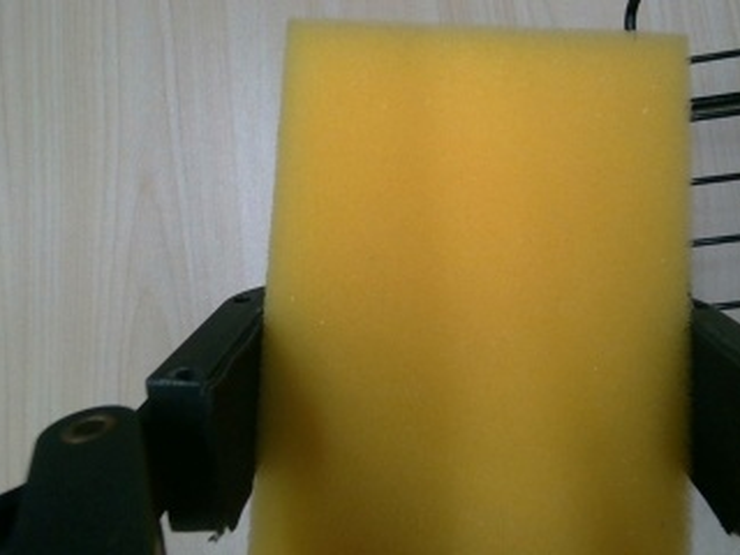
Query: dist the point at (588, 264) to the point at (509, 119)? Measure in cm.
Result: approx 2 centimetres
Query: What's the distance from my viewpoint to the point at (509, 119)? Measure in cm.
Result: Around 7 centimetres.
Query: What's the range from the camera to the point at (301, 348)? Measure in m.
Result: About 0.07 metres.
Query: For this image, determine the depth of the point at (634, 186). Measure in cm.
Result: 7 centimetres or so.
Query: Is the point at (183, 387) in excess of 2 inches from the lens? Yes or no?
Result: Yes.
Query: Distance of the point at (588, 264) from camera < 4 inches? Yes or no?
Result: Yes.
